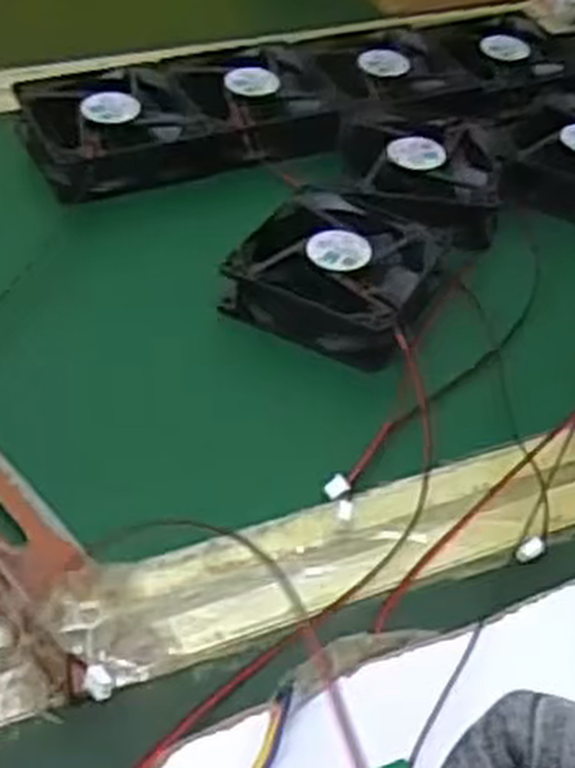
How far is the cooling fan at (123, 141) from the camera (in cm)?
55.1
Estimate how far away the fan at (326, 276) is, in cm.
48.8
